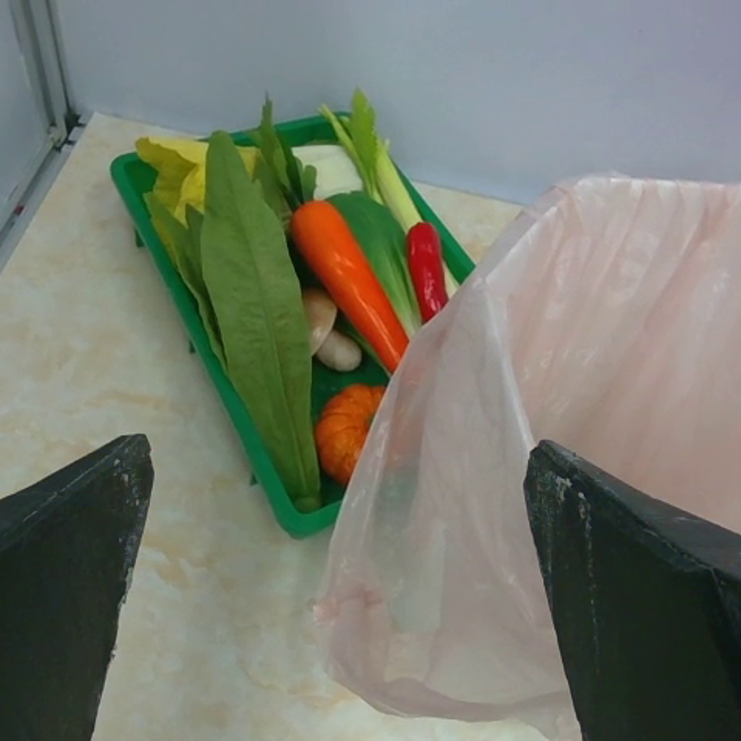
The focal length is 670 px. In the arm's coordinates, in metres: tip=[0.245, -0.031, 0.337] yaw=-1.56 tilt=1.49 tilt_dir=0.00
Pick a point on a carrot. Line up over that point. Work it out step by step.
Carrot: at (328, 246)
Going straight down, the gripper lands at: (252, 704)
Error right in the picture: about 0.030 m
Error up in the picture: about 0.295 m
Picture right, in the arm's axes = (cos(yaw), sin(yaw)) = (cos(-1.56), sin(-1.56)) = (0.011, -1.000)
Picture up, in the arm's axes = (-sin(yaw), cos(yaw)) = (1.000, 0.011)
Move = error right * picture right + error up * picture up = 0.030 * (0.011, -1.000) + 0.295 * (1.000, 0.011) = (0.295, -0.027) m
Goal = tip + move = (0.245, -0.031) + (0.295, -0.027) = (0.540, -0.058) m
Length of the move = sqrt(0.295^2 + (-0.027)^2) = 0.296 m
Lined up before the move (within 0.02 m)? 0.296 >= 0.02, so no
